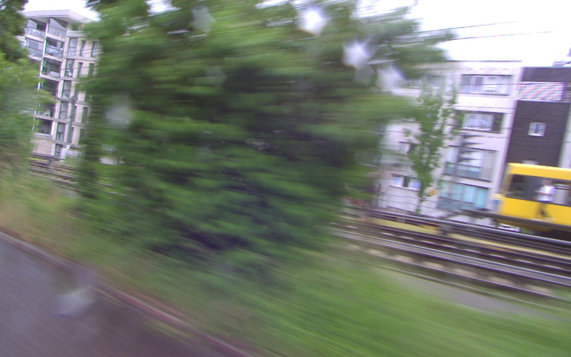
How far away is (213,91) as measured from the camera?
3.49 metres

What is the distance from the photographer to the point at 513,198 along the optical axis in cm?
1707

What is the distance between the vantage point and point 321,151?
3.26 metres

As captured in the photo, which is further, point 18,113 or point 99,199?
point 18,113

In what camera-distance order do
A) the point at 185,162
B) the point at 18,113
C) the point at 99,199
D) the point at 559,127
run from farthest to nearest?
the point at 559,127
the point at 18,113
the point at 99,199
the point at 185,162

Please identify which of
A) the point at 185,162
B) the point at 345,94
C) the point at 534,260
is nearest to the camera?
the point at 345,94

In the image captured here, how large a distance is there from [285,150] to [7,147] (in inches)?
273

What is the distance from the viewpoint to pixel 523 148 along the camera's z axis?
84.2 feet

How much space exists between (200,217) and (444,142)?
89.8 ft

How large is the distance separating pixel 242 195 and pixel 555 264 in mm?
10412

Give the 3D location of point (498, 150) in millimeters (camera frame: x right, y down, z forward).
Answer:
(15741, -1985, 25428)

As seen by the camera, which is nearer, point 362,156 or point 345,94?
point 345,94

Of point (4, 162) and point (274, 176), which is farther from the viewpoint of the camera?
point (4, 162)

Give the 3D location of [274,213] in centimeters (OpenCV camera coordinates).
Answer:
(-14, 40, 402)

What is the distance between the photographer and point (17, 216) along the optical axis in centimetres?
555

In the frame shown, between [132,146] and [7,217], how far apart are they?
11.3ft

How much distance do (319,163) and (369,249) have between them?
2.63 m

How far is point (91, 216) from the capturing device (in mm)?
5510

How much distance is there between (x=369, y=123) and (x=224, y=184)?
5.83 ft

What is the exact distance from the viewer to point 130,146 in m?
4.24

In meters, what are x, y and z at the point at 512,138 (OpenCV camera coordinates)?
(17.12, -2.90, 25.99)

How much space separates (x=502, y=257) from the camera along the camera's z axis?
10.4 metres

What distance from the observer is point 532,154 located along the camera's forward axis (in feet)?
83.4
